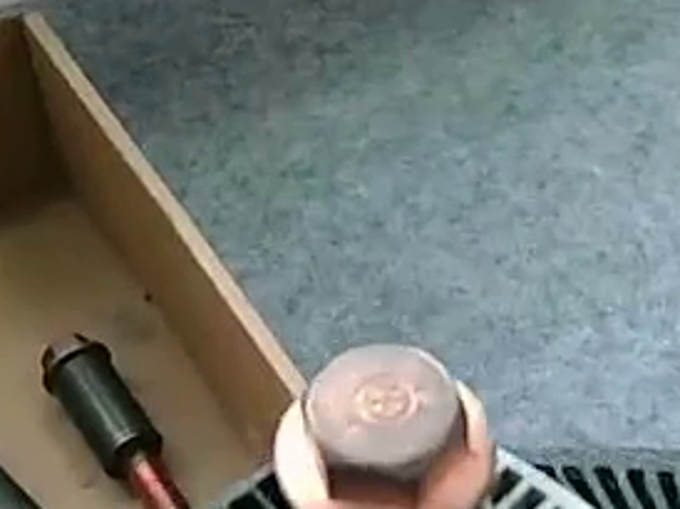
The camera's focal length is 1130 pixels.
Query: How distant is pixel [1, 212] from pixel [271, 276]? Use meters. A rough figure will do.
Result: 0.09 m.
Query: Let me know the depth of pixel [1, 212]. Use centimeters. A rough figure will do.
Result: 36 cm.
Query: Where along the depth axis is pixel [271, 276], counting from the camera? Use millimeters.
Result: 348 mm.
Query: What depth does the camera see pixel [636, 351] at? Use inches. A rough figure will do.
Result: 13 in.
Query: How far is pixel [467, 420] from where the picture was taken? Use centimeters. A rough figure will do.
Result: 11 cm.
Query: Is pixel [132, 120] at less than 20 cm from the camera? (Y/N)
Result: N.
